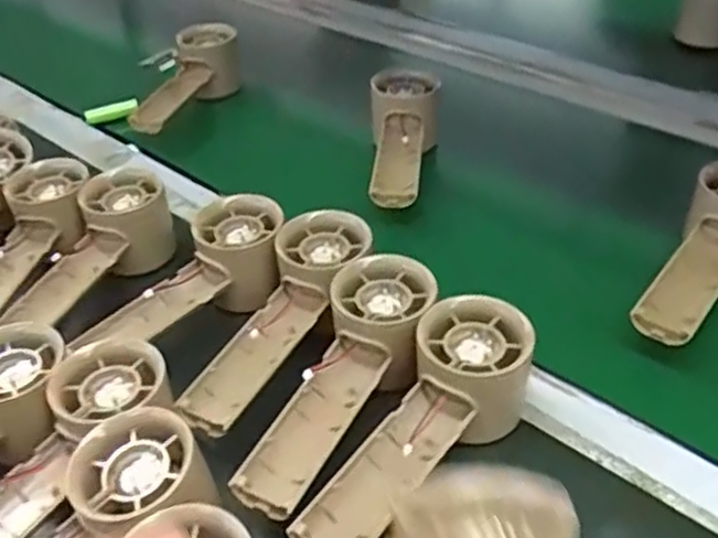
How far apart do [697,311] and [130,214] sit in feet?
1.166

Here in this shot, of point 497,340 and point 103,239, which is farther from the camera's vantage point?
point 103,239

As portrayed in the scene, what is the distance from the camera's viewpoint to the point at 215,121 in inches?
30.18

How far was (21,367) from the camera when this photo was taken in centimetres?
39.3

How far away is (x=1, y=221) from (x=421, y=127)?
32.8 centimetres

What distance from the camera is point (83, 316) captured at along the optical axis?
45.5 cm

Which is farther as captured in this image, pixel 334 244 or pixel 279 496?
pixel 334 244

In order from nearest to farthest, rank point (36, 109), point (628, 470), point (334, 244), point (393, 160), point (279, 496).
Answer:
point (279, 496) < point (628, 470) < point (334, 244) < point (393, 160) < point (36, 109)

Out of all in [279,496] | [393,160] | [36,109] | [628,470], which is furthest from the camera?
[36,109]

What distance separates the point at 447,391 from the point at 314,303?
10.4 cm

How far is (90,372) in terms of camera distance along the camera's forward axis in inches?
14.98

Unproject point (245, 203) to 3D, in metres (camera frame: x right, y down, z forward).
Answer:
(-0.073, -0.042, 0.485)

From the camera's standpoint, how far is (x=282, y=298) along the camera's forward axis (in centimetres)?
44.5

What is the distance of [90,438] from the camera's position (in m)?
0.340

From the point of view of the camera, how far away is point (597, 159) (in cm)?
119.2

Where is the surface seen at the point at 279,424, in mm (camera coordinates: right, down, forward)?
(-40, 78, 380)

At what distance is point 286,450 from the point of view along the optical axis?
1.214ft

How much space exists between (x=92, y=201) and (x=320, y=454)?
0.834ft

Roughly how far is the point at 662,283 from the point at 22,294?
1.285 feet

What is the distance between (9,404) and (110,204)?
17.6 centimetres

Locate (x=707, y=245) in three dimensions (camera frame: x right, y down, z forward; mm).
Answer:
(214, -15, 482)

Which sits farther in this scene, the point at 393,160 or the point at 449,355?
the point at 393,160

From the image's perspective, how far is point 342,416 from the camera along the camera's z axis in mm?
385
